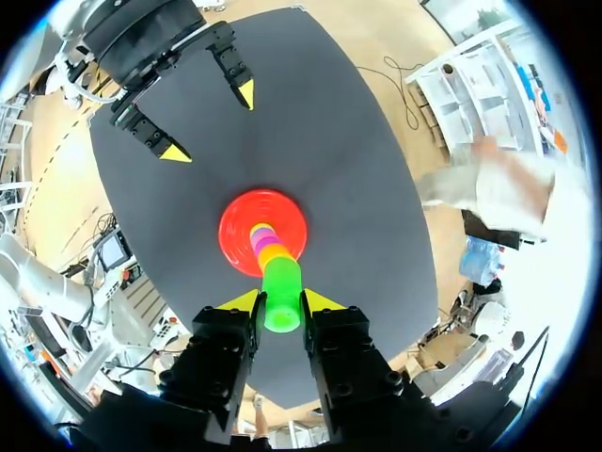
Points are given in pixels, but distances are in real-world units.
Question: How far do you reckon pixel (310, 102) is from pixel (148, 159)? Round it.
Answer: 36 cm

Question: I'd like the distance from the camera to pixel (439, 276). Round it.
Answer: 139 cm

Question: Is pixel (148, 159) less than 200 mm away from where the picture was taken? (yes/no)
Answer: no

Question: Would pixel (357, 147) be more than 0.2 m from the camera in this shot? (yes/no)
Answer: yes

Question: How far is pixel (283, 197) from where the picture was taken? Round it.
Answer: 37 cm

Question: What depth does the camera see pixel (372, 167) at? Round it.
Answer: 40 cm

